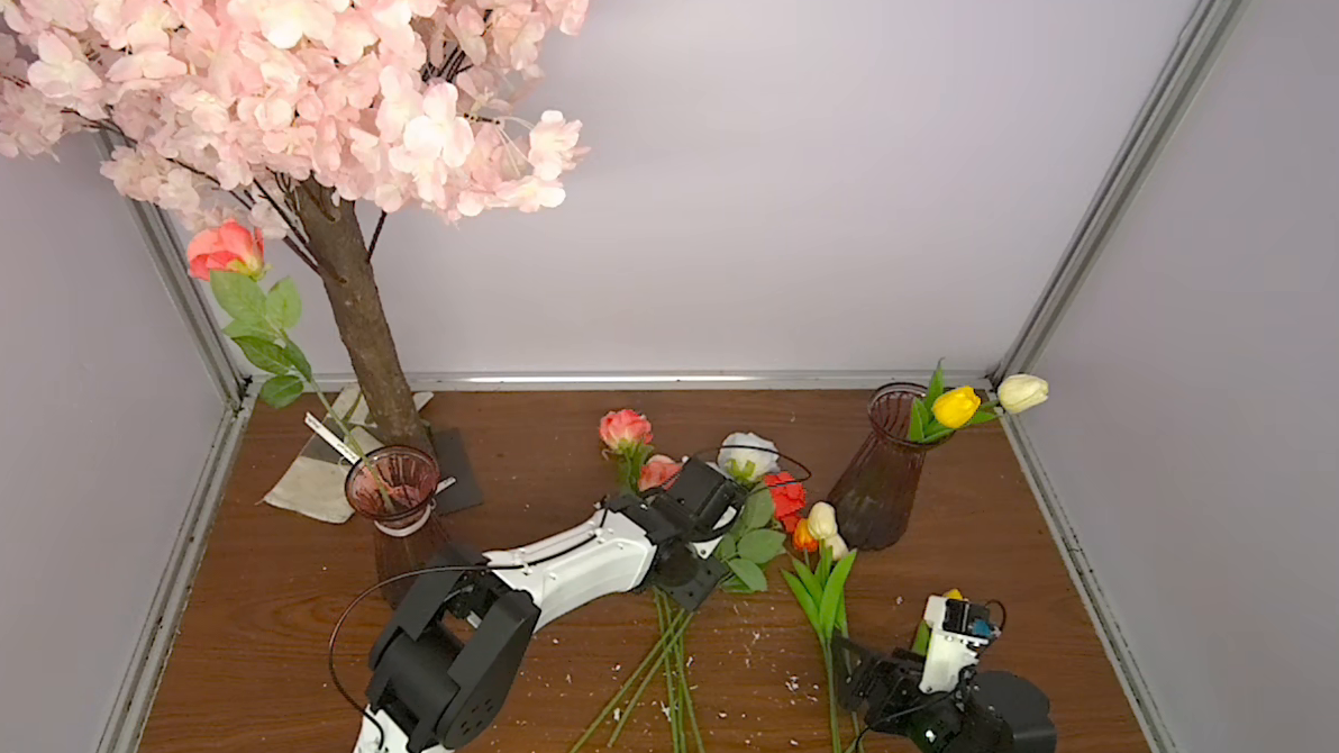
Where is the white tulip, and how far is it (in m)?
(1020, 392), 0.822 m
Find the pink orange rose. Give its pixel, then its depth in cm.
(260, 314), 78.7 cm
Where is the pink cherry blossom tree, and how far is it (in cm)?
(324, 71), 52.5 cm
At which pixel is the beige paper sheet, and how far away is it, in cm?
(307, 486), 112.8 cm
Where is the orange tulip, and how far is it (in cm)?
(803, 534), 101.7 cm
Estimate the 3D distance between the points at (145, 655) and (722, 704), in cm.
70.8
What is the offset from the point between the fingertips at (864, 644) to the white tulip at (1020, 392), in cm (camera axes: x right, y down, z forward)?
14.5, -26.2, -3.6
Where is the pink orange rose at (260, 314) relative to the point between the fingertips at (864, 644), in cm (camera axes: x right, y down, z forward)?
-60.9, -33.6, -7.1
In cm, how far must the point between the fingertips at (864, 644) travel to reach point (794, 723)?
12.2
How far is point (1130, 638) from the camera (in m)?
1.007
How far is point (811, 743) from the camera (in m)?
0.885
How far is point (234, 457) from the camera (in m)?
1.173
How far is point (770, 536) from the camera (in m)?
1.020
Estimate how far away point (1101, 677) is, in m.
0.939
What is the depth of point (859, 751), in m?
0.870
